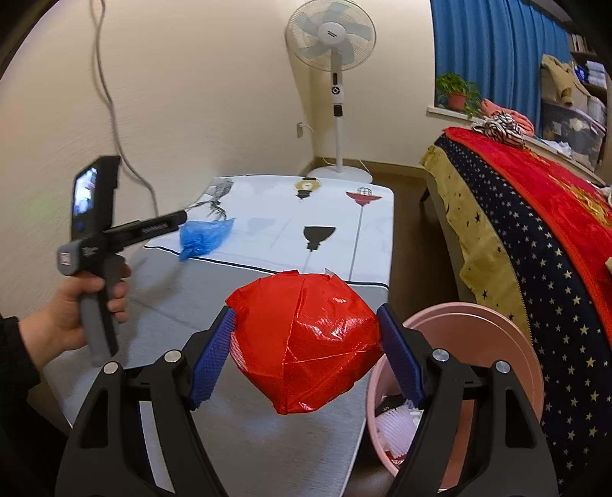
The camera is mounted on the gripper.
<question>Find the distance between the crumpled red foil-like plastic ball located at (304, 344) and the camera. Give it in cm. Tell me briefly.</question>
<answer>I'd estimate 9.4 cm.</answer>
<question>The desk located at (267, 440) and the point at (412, 397): which one is nearer to the camera? Tell me briefly.</question>
<answer>The point at (412, 397) is nearer.</answer>
<question>How far into the scene is the point at (296, 351), counting from the camera in cm? Tell me briefly.</question>
<answer>9.2 cm.</answer>
<question>Estimate the camera's range to the point at (384, 311). Give it in cm. Tell me briefly.</question>
<answer>Roughly 10.3 cm from the viewpoint.</answer>
